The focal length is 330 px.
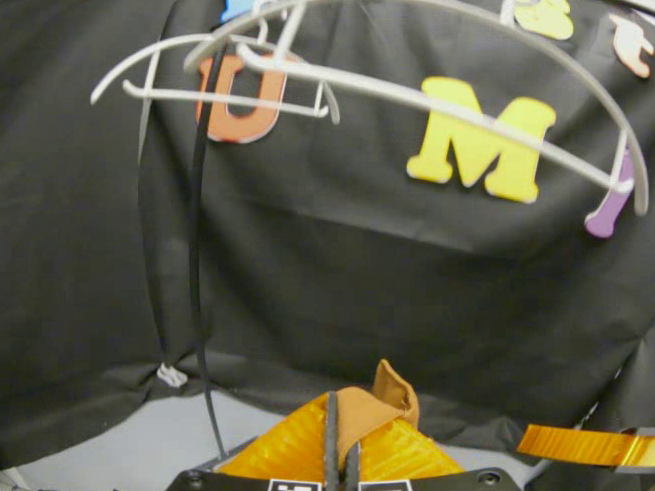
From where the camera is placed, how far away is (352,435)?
94mm

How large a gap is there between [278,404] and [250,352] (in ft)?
0.685

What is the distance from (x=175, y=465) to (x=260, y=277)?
0.667 meters

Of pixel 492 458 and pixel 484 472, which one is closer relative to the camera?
pixel 484 472

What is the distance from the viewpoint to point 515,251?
2.289 feet

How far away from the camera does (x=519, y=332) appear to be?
0.750 m

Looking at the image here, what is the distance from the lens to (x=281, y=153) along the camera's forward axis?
74.1 centimetres

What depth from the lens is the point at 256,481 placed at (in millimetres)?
61

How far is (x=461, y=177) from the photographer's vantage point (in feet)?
2.243

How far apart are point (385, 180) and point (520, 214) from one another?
34.7 centimetres

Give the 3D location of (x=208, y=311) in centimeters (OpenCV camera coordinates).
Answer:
(-37.1, 22.8, 92.4)

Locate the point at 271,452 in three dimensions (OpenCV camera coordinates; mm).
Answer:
(-20, 78, 84)

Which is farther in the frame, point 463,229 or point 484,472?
point 463,229

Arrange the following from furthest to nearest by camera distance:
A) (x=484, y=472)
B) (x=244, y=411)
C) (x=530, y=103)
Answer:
1. (x=244, y=411)
2. (x=530, y=103)
3. (x=484, y=472)

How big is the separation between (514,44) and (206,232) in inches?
38.89

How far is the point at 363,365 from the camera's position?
88.5 centimetres

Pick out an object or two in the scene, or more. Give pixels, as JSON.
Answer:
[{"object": "white hangers", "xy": [396, 79]}]

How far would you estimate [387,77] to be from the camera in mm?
652
